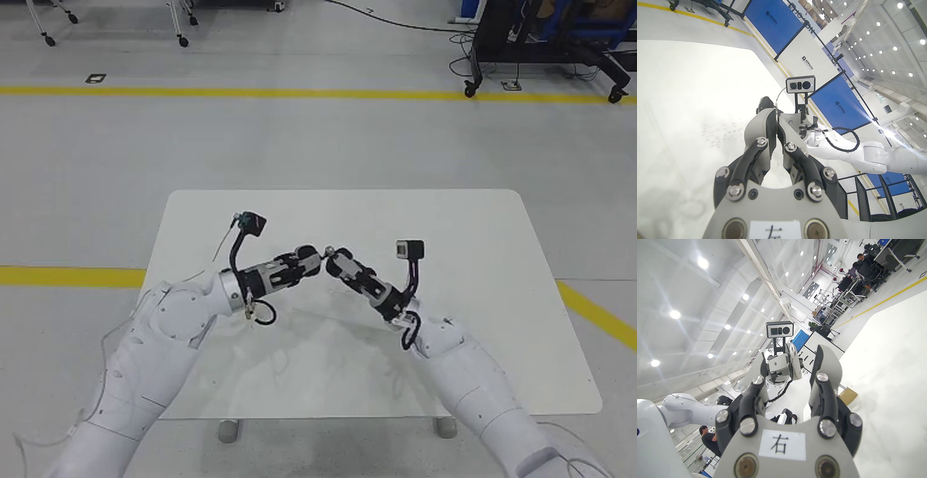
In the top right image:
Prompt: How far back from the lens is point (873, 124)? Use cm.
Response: 304

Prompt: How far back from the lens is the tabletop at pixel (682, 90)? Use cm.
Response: 25

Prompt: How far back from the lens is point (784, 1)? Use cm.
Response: 243

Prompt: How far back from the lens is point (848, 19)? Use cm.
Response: 378

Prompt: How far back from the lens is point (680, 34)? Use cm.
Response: 116

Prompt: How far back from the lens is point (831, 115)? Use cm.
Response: 329

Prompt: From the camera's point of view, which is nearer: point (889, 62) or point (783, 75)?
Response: point (783, 75)

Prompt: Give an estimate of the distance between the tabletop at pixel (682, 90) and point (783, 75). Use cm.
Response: 304

